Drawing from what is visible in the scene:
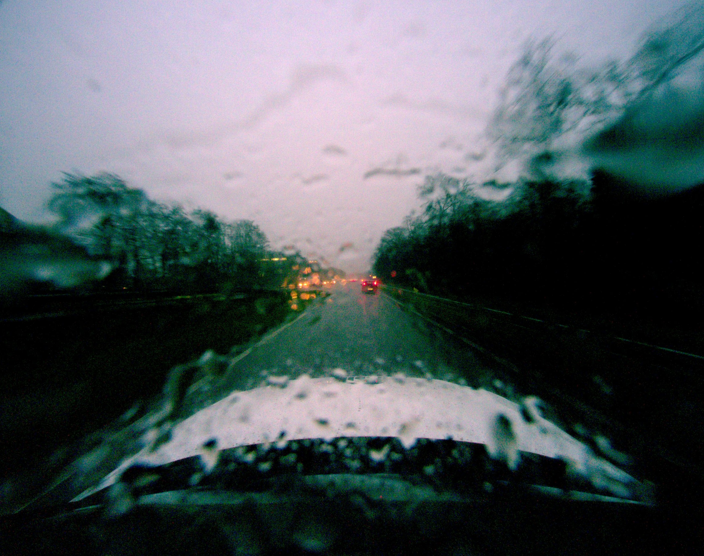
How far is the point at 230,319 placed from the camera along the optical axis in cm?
1050

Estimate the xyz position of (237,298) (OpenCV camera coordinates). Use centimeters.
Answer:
(-742, 134, 1633)

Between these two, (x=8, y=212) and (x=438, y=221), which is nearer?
(x=438, y=221)

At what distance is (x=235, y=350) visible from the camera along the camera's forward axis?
5.93m

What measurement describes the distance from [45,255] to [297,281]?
4751cm

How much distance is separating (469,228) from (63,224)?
201 feet

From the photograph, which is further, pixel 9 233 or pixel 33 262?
pixel 33 262

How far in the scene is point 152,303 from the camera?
10326mm

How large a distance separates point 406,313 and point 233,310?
30.7ft

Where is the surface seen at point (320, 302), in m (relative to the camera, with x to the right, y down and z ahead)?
(-2.38, 1.72, 17.36)

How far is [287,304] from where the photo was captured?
53.1 ft

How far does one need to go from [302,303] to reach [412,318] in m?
6.20

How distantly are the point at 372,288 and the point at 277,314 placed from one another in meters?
16.4

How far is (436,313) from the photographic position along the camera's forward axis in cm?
1084

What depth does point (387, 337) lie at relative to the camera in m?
6.73

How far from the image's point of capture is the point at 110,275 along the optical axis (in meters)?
44.3

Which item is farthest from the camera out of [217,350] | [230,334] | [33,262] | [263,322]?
[33,262]

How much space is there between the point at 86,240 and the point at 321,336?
175ft

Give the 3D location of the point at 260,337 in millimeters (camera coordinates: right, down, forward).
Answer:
(-2601, 1627, 7129)

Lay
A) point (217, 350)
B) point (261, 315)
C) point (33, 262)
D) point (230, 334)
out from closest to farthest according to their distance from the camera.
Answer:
point (217, 350) < point (230, 334) < point (261, 315) < point (33, 262)

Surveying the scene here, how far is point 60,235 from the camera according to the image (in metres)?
42.5

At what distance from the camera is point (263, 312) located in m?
12.7

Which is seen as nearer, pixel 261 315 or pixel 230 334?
pixel 230 334
